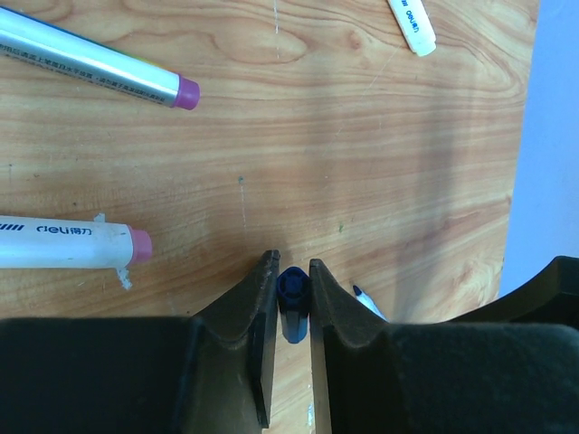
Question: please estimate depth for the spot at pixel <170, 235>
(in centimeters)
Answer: Estimated at 12.0 cm.

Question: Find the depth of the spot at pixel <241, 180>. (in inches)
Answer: 5.3 in from the camera.

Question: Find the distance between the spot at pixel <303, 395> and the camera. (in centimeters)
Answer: 18.5 cm.

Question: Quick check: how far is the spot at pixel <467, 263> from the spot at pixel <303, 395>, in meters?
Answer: Estimated: 0.200 m.

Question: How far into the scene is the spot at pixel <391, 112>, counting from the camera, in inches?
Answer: The camera is 7.6 in from the spot at pixel <391, 112>.

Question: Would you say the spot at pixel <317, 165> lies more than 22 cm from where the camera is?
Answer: No

